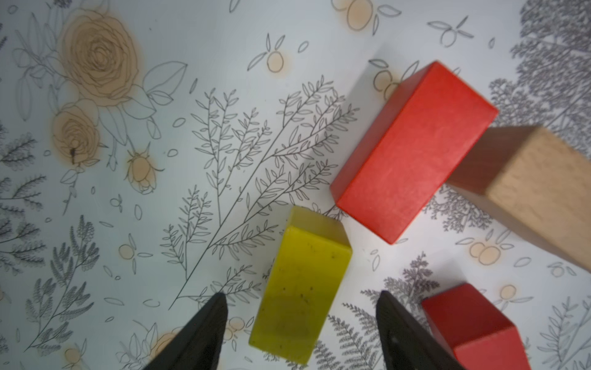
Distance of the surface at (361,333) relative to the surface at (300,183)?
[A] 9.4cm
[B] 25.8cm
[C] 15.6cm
[A]
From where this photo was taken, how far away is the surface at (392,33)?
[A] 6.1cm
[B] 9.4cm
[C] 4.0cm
[B]
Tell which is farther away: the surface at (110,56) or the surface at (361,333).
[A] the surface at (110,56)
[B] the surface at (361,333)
[B]
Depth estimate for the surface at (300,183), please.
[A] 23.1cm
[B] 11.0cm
[B]
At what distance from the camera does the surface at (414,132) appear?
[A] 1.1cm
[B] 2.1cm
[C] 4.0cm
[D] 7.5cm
[D]
